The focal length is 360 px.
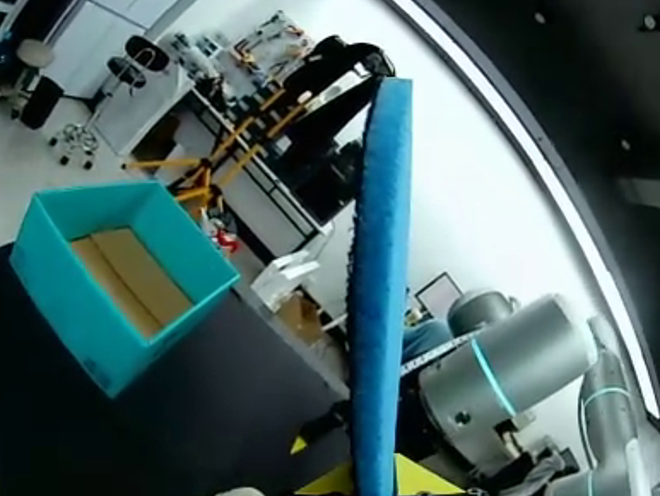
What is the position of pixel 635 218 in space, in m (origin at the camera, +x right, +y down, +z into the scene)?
(2.669, -0.426, 2.389)

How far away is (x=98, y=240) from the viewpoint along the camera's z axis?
64.6cm

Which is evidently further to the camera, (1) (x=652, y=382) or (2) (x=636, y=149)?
(1) (x=652, y=382)

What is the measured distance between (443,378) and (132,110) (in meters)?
2.99

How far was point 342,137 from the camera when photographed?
2.94m

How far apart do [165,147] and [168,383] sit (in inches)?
115.04

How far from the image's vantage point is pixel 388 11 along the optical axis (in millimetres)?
2864

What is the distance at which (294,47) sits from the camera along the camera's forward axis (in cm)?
301.7

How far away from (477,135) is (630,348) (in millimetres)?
2696

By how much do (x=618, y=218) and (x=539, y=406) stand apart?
2171mm

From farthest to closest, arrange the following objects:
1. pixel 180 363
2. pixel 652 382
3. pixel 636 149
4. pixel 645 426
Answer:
pixel 645 426
pixel 652 382
pixel 636 149
pixel 180 363

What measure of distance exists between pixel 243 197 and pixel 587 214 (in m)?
3.06

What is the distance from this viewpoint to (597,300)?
301.1 cm

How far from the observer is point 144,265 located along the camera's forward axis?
2.381 feet

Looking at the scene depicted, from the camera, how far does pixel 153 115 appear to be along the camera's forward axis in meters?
2.44

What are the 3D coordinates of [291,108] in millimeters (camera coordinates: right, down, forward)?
(-282, -957, 2340)

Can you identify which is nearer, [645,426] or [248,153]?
[248,153]

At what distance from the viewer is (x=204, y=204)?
2412mm

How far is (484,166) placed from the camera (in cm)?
299.7

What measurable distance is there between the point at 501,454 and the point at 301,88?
421.7 centimetres

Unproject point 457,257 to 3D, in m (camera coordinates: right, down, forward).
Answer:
(1.148, 0.065, 3.143)

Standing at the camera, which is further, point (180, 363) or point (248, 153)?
point (248, 153)

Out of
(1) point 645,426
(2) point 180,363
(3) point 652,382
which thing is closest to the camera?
(2) point 180,363
